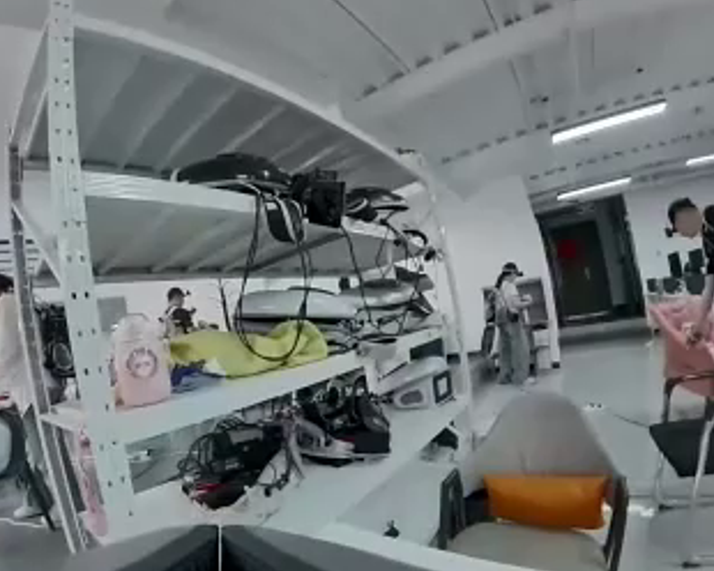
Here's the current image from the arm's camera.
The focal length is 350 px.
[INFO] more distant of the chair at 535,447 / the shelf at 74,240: the chair
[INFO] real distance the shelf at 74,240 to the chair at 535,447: 132.8 centimetres
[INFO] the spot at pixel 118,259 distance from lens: 88.9 centimetres
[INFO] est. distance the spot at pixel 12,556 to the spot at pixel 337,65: 359.3 centimetres
